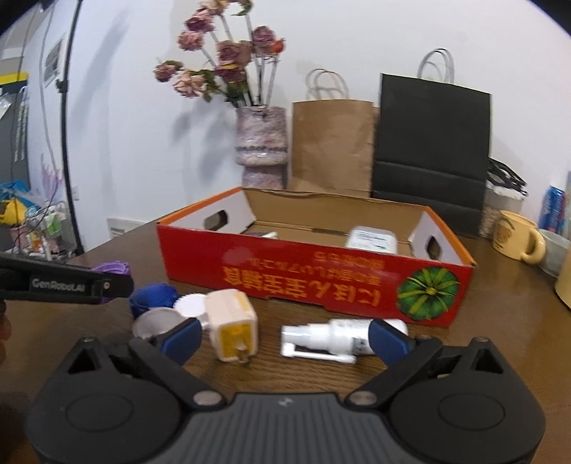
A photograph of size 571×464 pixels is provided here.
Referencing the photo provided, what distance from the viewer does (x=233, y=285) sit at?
280mm

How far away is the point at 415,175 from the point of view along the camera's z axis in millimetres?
501

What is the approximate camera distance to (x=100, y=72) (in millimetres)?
807

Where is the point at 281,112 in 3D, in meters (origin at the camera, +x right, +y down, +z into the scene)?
(-0.014, -0.356, 0.583)

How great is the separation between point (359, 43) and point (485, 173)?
0.450 meters

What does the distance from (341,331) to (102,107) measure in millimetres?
1390

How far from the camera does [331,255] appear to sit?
0.231m

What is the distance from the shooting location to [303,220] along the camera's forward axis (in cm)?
47.4

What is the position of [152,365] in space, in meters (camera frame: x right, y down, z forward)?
(-0.040, 0.032, 0.066)

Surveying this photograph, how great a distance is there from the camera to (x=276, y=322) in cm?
24.6

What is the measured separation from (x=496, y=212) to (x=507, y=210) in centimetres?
3.1

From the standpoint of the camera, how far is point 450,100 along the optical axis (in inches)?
16.00

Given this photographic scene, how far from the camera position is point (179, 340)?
106mm

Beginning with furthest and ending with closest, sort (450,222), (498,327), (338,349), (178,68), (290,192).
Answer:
(178,68), (450,222), (290,192), (498,327), (338,349)

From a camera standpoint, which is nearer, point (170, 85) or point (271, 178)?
point (271, 178)

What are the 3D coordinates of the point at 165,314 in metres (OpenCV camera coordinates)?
(-0.108, 0.050, 0.214)

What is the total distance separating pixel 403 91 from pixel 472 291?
0.428 m

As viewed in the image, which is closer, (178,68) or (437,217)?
(437,217)

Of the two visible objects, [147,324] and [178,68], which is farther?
[178,68]

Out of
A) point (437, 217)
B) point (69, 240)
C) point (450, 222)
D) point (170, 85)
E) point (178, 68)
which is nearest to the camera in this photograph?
point (437, 217)

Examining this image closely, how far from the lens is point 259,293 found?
0.901ft

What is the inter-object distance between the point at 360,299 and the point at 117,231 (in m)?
1.291

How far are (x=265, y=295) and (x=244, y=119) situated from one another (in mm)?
484
